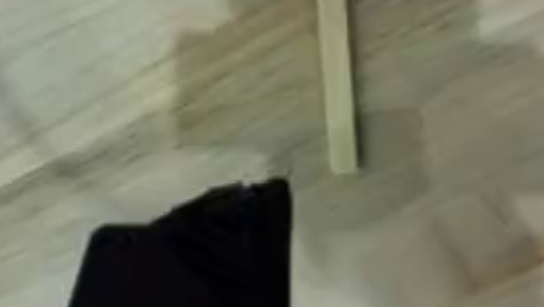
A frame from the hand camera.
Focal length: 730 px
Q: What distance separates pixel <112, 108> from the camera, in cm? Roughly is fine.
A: 31 centimeters.
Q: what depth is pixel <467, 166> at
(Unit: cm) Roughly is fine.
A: 31 centimeters.
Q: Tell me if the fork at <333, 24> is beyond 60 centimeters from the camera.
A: Nope.
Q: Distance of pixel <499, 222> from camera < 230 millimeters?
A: Nope.
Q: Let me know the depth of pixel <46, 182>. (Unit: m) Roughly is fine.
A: 0.32 meters.
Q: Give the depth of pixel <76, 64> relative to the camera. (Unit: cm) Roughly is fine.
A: 30 centimeters.
